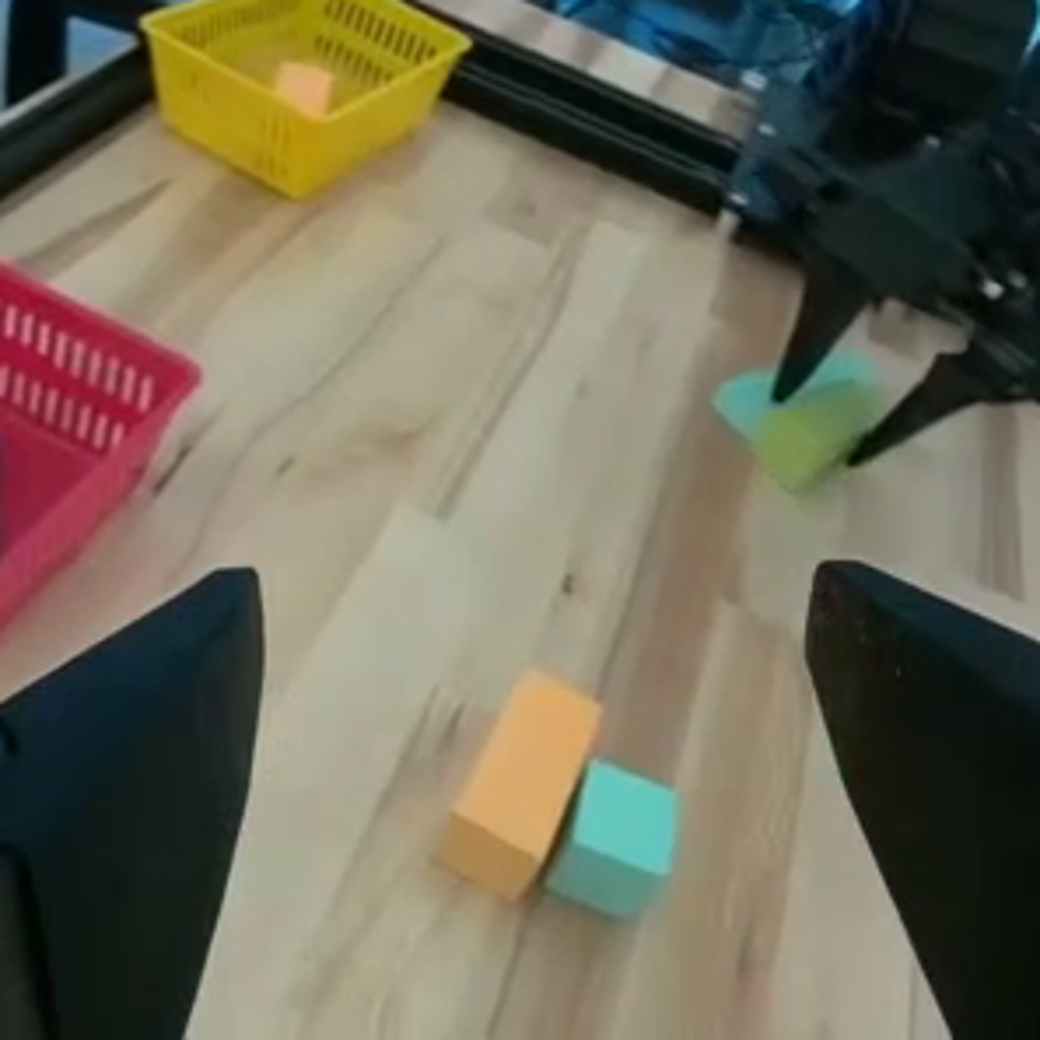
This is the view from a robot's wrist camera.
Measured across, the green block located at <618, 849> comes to three centimetres.
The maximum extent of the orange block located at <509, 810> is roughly seven centimetres.
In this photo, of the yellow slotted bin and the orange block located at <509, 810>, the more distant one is the yellow slotted bin.
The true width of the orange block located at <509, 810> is three centimetres.
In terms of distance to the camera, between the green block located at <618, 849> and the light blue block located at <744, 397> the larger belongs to the light blue block.
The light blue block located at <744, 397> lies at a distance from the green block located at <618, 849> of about twenty-six centimetres.
